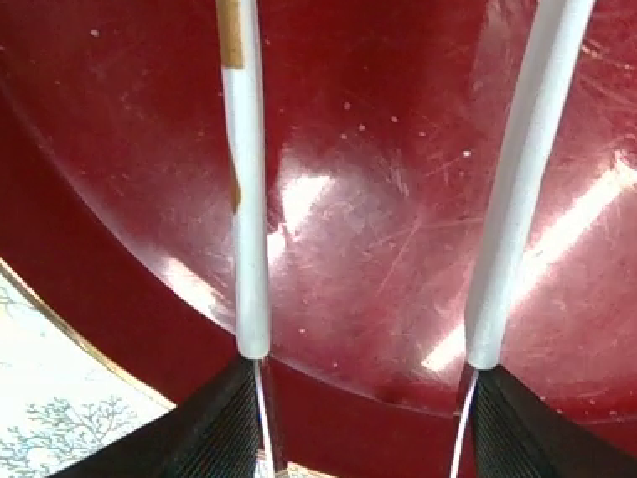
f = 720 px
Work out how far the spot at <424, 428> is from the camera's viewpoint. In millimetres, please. Approximately 196 mm.
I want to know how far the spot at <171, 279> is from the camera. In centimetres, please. Approximately 18 cm.
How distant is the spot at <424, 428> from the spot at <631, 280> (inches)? Approximately 3 in.
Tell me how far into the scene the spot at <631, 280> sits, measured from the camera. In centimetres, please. Approximately 18 cm.
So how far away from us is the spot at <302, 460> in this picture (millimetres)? Approximately 178 mm.
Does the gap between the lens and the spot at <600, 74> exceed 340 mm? No.
